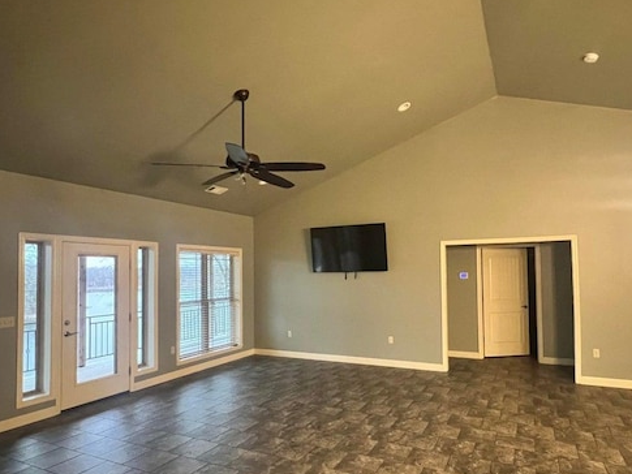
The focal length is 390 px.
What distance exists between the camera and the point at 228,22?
310 centimetres

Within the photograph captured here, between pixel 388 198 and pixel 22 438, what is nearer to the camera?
pixel 22 438

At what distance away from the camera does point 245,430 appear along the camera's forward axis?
385 centimetres

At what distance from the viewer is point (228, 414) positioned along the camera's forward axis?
4.30 m

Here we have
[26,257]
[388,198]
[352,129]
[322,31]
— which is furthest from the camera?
[388,198]

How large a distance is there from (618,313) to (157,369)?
6.44 metres

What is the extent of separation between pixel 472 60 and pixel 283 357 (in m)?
5.56

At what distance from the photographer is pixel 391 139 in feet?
20.2

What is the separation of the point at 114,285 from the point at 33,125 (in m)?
2.36

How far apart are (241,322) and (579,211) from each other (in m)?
5.81

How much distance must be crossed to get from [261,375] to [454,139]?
4.73 m

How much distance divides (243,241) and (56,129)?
13.0 ft

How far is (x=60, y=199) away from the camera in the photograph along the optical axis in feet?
15.5

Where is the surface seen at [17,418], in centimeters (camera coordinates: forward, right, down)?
(413, -314, 193)

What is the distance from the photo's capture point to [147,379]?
5.52 m

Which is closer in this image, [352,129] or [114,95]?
[114,95]

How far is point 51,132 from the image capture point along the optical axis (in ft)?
12.5

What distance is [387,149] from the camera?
6.44 meters

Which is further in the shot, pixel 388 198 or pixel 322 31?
pixel 388 198

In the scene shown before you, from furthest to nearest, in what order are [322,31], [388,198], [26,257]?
[388,198], [26,257], [322,31]

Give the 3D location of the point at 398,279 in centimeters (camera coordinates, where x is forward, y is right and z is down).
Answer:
(626, 136, 71)

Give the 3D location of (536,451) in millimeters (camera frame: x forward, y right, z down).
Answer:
(3206, 1930, 1879)

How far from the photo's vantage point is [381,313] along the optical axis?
635cm
